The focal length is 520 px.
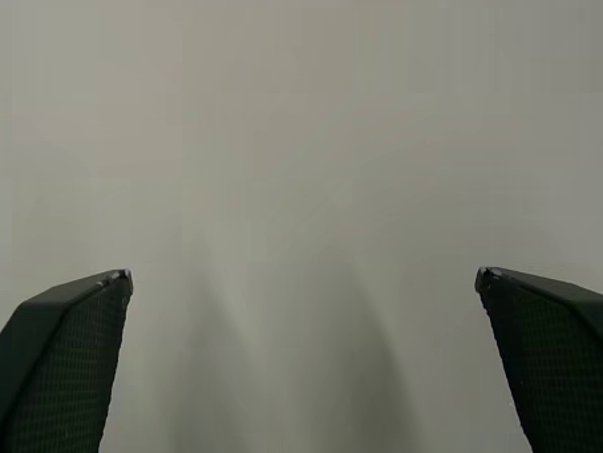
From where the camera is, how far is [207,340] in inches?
5.26

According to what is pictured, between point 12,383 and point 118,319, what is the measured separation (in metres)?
0.035

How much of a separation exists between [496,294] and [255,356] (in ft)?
0.205

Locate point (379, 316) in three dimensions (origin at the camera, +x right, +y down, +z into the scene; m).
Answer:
(0.020, 0.023, 0.135)

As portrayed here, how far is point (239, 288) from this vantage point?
0.139 metres

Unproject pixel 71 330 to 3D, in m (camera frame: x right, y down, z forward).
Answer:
(-0.032, 0.014, 0.069)

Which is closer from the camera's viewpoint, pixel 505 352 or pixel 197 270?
pixel 505 352

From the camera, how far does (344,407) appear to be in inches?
5.01

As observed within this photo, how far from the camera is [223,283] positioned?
0.140m

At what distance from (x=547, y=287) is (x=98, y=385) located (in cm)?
7.2

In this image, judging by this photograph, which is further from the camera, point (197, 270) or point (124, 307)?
point (197, 270)

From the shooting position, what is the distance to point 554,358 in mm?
77

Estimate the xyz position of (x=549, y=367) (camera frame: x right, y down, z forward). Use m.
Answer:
(0.037, 0.021, 0.078)

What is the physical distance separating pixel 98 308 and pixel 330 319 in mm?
68

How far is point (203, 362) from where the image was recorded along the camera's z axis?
0.131 meters

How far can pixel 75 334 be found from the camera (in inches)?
2.77

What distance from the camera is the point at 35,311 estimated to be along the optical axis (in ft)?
0.223

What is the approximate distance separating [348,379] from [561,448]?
0.199ft

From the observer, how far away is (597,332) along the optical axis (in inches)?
2.69
